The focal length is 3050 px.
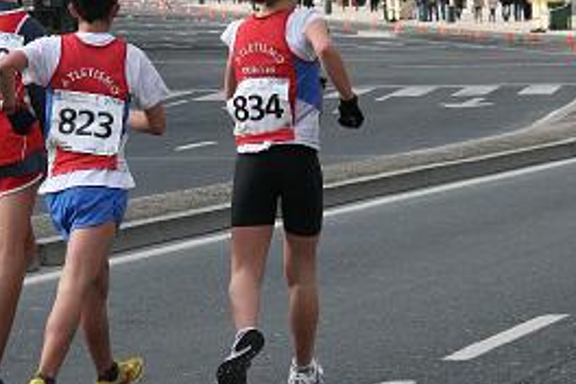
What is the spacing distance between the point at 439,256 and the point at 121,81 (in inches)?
265

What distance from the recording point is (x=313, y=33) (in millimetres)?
10783

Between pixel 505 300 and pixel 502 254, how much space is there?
263cm

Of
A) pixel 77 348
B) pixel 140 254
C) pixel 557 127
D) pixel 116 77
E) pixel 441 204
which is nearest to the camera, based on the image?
pixel 116 77

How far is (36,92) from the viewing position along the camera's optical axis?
1070 cm

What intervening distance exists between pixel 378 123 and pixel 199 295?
69.4 feet

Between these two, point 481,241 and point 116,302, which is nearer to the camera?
point 116,302

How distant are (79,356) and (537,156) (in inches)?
572

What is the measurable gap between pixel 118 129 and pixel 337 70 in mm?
885

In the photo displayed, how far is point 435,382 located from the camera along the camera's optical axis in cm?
1136

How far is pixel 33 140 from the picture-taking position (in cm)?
1085

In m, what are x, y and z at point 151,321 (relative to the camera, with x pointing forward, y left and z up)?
(13.62, 0.61, -0.58)

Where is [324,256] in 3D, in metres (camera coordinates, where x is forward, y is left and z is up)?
(17.10, -0.20, -0.36)

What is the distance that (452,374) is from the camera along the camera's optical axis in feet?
38.2

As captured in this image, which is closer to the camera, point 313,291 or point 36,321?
point 313,291

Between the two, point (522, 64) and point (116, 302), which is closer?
point (116, 302)

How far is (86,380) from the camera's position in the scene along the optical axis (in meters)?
11.6

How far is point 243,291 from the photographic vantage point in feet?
35.7

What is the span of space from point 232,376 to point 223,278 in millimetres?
5362

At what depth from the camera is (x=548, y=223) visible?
63.3 ft

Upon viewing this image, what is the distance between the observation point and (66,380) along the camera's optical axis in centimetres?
1161

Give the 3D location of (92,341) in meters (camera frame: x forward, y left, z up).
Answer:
(10.73, 0.69, -0.53)

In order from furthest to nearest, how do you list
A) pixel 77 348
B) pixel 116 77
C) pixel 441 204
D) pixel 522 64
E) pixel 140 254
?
pixel 522 64
pixel 441 204
pixel 140 254
pixel 77 348
pixel 116 77
